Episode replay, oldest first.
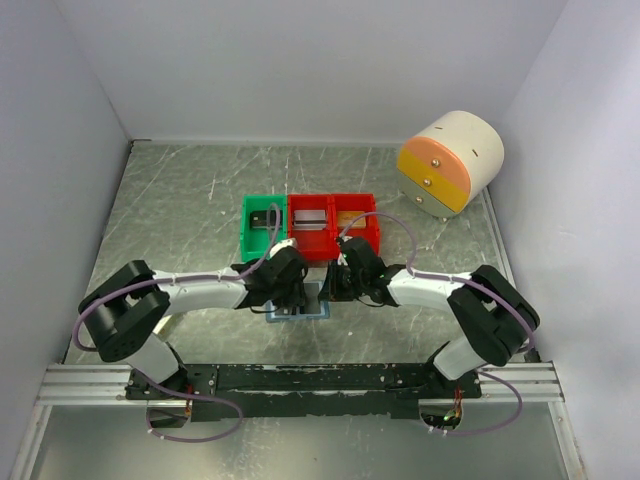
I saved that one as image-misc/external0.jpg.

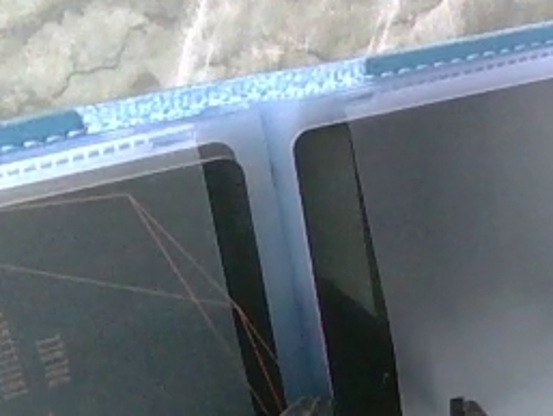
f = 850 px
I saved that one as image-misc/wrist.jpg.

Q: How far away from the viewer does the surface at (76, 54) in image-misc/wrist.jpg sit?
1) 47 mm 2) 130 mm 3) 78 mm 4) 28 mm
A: 2
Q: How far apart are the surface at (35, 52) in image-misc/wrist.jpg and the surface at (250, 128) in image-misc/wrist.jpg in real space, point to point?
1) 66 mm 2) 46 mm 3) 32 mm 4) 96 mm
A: 3
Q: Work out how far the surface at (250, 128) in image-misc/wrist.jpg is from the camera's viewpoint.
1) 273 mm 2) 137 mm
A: 2
